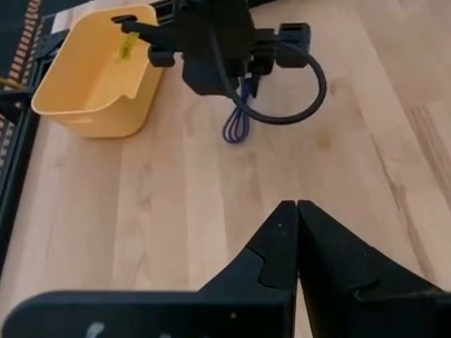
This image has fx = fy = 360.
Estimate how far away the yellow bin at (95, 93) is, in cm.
54.5
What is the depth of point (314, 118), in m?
0.451
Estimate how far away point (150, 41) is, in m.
0.403
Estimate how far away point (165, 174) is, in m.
0.465
